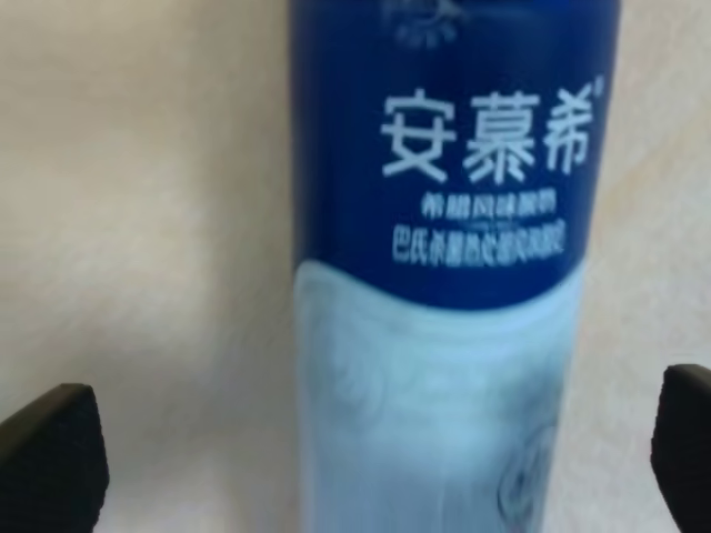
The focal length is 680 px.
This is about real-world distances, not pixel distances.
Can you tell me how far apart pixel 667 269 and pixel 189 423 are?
11.2cm

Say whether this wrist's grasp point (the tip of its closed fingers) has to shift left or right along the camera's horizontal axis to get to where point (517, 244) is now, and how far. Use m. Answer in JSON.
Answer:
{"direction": "right", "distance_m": 0.017}

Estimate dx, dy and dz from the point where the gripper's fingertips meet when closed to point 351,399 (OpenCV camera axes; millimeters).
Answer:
(-5, -8, -16)

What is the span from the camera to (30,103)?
12.7cm

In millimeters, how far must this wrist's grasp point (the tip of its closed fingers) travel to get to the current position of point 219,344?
48

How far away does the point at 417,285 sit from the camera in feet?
0.30

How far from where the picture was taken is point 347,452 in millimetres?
110

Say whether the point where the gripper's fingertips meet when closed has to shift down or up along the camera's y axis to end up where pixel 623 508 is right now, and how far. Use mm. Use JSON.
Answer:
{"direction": "down", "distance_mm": 33}

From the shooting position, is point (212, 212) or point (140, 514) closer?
point (212, 212)

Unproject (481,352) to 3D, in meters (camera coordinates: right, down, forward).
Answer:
(0.018, 0.012, 0.098)

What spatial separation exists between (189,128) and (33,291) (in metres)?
0.05

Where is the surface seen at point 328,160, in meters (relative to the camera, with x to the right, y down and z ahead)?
(-0.004, -0.014, 0.090)

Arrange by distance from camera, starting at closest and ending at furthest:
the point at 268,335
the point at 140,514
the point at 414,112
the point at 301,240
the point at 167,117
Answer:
the point at 414,112, the point at 301,240, the point at 167,117, the point at 268,335, the point at 140,514

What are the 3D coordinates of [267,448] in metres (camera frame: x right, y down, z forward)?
(-0.022, 0.044, 0.164)

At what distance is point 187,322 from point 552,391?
79 mm

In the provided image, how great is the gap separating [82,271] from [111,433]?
0.142 ft

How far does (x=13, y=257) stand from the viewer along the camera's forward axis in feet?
0.46

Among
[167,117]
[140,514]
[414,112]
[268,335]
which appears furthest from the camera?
[140,514]

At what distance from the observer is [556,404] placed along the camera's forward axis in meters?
0.11

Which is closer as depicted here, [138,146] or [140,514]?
[138,146]

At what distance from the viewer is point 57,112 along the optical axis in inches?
5.01

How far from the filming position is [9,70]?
124 mm

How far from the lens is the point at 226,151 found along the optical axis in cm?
13.1

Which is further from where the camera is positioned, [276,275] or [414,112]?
[276,275]

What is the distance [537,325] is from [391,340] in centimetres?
2.2

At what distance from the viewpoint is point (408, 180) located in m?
0.09
